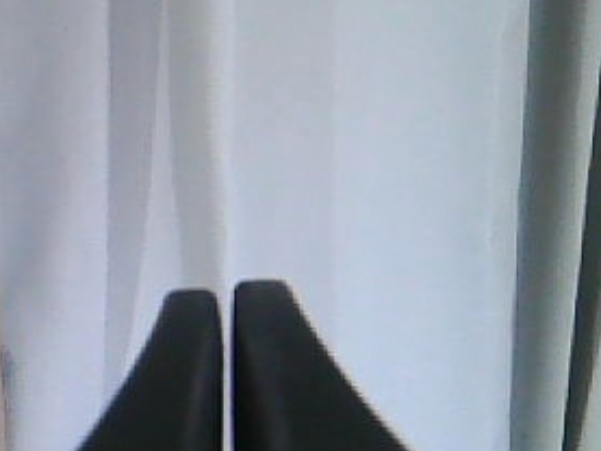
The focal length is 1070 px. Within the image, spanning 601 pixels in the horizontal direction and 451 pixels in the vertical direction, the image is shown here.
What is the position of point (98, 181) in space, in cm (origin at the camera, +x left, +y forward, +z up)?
(15.5, 82.3, 3.3)

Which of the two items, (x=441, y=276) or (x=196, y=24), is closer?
(x=196, y=24)

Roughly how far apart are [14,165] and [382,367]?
0.33m

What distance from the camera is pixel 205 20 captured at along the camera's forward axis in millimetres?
707

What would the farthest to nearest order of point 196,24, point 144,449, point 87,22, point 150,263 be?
point 150,263 → point 87,22 → point 196,24 → point 144,449

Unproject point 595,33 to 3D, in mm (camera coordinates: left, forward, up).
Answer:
(-231, 856, 152)

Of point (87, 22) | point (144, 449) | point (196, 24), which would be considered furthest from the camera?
point (87, 22)

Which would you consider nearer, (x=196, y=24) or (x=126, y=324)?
(x=196, y=24)

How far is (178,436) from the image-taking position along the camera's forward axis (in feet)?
0.29

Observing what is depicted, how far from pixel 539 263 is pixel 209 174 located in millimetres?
356

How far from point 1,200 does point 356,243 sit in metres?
0.27

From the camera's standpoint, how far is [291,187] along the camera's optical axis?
0.80 m

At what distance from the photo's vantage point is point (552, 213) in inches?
37.17

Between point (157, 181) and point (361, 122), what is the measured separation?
0.16 meters

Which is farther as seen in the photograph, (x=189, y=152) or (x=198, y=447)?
(x=189, y=152)

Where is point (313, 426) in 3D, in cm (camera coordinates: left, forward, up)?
(-0.1, 8.9, -1.6)

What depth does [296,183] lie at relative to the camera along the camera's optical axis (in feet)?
2.63

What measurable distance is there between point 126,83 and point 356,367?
0.29 metres

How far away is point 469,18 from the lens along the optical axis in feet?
2.52

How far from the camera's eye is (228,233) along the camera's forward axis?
76.2 centimetres

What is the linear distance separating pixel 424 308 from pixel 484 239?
2.86 inches

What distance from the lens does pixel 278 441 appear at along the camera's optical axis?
0.287 ft

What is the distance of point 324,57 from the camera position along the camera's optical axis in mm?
780
